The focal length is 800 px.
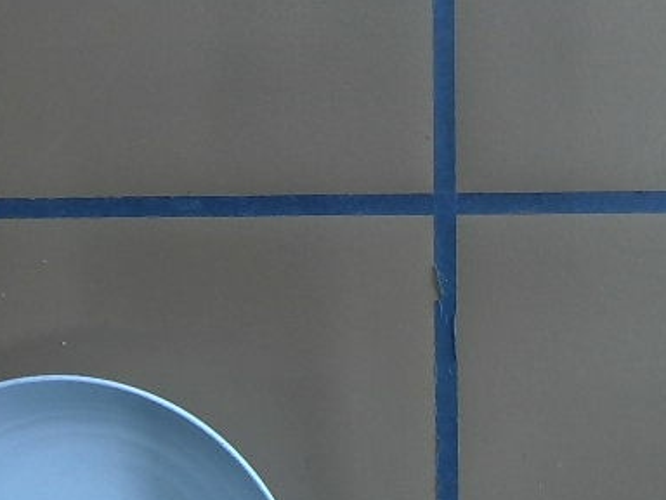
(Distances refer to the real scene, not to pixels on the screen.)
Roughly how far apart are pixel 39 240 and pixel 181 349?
0.089 m

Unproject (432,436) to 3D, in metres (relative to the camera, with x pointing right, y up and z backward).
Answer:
(0.046, -0.087, -0.382)

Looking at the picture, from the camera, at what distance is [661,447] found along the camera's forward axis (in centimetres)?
37.5

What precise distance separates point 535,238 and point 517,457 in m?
0.101

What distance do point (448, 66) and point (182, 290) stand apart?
0.549 ft

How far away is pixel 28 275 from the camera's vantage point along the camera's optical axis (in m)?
0.395

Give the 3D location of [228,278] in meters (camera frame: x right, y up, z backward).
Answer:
(-0.051, -0.014, -0.388)

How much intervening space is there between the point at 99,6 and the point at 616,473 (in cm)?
33.2

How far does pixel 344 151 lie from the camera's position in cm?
38.4

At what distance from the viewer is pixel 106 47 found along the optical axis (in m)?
0.391

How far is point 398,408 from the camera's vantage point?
15.07 inches

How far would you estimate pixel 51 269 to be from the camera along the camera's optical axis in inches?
15.51

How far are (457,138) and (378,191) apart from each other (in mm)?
45

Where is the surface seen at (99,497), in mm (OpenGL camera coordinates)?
(-111, -118, -388)

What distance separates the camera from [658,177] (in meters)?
0.375

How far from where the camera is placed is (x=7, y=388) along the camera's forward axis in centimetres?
36.5

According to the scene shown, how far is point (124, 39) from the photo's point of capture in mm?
391

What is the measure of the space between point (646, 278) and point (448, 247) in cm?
9.1
